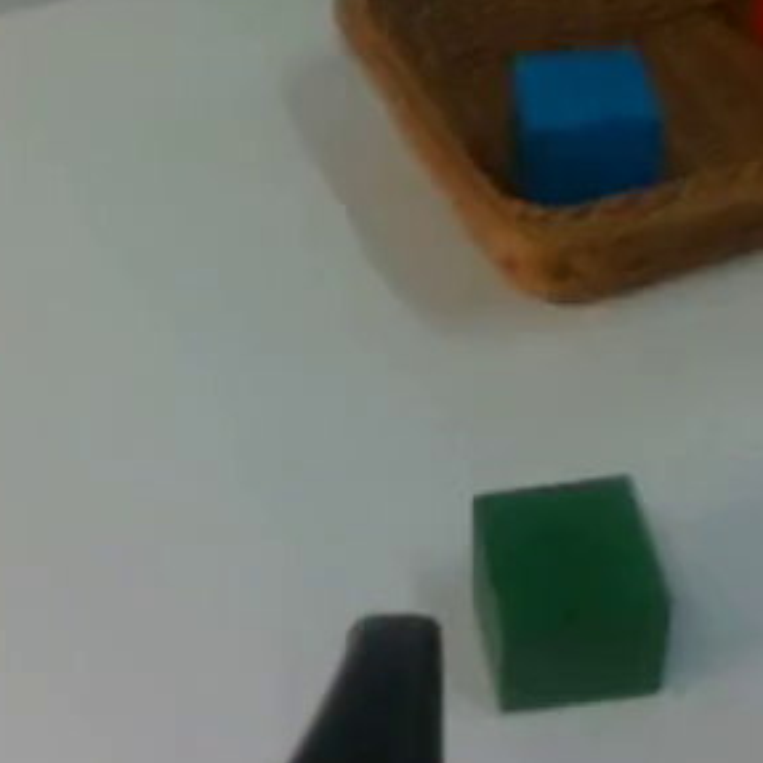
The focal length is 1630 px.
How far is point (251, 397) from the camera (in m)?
0.588
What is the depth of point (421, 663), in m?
0.106
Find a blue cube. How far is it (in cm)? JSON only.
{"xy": [586, 107], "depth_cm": 60.8}
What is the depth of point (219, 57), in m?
0.748
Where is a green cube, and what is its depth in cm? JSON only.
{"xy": [575, 599], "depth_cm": 46.1}
